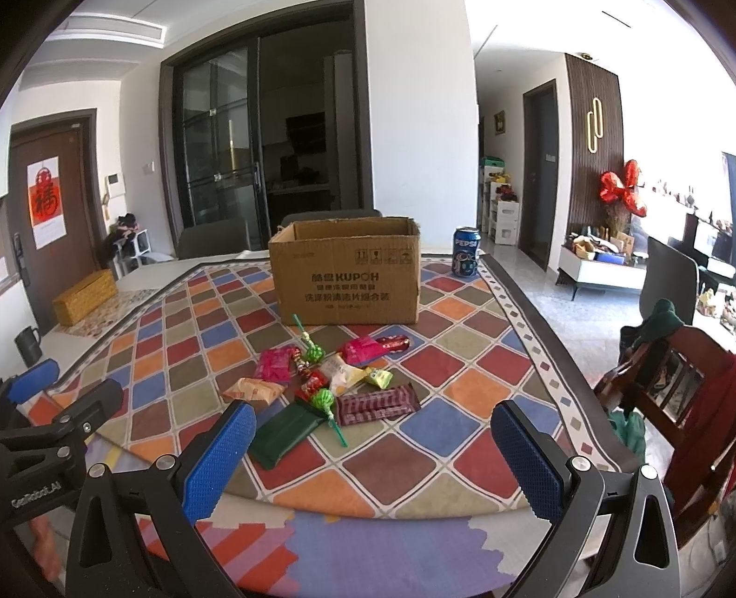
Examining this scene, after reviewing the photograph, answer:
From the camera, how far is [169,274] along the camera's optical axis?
0.850 metres

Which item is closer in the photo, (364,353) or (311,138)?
(364,353)

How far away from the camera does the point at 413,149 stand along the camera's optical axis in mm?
1421

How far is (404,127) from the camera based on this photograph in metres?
1.367

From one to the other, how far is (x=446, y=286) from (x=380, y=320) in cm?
20.9

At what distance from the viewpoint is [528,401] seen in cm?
29.1

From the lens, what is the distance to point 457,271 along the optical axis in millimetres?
643

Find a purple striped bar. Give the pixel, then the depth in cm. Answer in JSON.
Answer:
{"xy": [379, 404], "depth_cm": 30.4}

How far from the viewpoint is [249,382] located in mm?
294

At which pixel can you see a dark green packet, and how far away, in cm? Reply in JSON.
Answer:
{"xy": [286, 433], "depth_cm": 26.6}

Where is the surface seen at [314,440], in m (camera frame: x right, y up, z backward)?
(-0.056, -0.147, -0.272)

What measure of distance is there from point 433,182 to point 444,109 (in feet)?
1.473

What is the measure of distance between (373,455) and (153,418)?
29.8 cm

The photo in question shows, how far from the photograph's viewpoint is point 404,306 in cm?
45.2

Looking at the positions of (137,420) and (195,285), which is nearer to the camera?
(137,420)

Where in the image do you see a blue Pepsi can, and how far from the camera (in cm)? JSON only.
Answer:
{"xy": [467, 252], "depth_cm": 61.1}

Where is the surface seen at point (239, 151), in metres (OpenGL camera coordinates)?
(-0.872, 1.014, -1.625)

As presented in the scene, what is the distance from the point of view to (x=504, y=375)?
340 millimetres

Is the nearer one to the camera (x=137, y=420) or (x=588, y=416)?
(x=588, y=416)

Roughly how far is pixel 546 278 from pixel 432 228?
167.5 cm
